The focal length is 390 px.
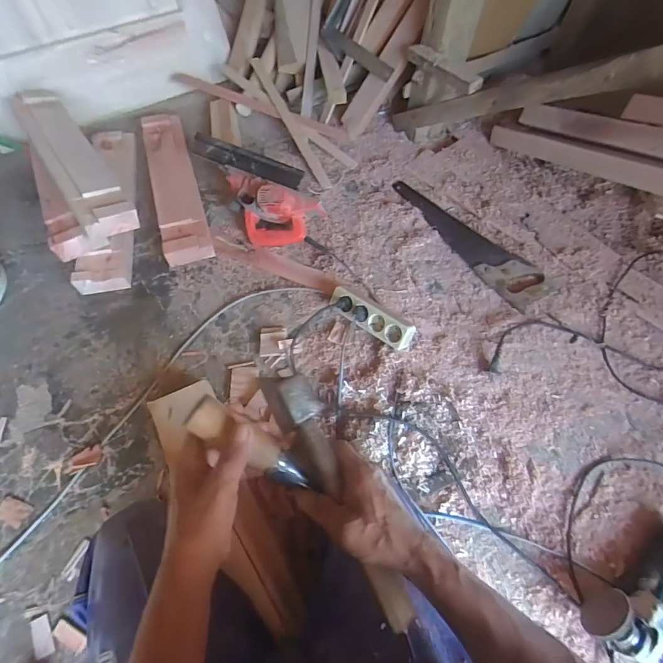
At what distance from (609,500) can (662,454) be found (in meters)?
0.160

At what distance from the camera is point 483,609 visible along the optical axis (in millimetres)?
333

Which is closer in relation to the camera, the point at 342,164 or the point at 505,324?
the point at 505,324

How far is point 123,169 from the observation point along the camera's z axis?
3.661 ft

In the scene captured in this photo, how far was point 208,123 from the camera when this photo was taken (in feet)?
3.921

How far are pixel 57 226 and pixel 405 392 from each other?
865 millimetres

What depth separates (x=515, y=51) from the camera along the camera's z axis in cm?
127.6

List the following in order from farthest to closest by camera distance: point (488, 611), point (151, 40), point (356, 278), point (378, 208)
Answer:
point (151, 40) → point (378, 208) → point (356, 278) → point (488, 611)

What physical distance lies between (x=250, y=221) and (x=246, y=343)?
32.8cm

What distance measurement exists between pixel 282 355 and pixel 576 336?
26.38 inches

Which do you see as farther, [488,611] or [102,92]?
[102,92]

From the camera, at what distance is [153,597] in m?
0.319

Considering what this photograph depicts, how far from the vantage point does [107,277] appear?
910 mm

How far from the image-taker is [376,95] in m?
1.169

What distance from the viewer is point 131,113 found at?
4.074 ft

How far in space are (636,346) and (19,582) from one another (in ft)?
4.252

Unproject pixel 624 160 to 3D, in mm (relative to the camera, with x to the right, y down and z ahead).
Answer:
(721, -421, 968)

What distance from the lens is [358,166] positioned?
46.41 inches

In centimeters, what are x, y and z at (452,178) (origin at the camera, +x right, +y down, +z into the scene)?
(34.6, -43.6, 112.1)

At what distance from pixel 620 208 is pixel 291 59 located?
42.15 inches

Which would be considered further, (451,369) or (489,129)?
(489,129)

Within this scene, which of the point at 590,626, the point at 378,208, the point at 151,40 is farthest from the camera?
the point at 151,40

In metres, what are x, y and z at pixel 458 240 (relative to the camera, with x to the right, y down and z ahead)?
(0.335, -0.242, 1.040)
